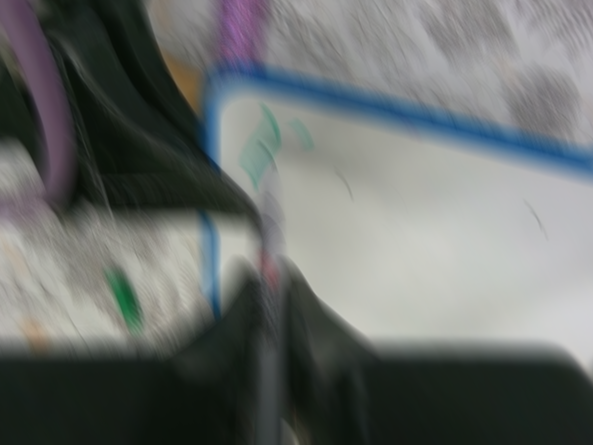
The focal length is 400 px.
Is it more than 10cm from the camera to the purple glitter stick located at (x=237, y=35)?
Yes

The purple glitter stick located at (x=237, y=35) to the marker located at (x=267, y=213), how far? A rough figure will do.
21cm

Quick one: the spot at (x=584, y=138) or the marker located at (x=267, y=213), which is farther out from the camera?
The spot at (x=584, y=138)

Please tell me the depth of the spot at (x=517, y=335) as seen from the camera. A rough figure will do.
24cm

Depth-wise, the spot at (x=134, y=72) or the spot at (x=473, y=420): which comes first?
The spot at (x=473, y=420)

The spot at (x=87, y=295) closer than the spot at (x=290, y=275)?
No

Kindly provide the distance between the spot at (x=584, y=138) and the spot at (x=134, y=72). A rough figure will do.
34cm

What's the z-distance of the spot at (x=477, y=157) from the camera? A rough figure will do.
17cm

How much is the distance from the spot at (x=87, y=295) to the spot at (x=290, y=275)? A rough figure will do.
28cm

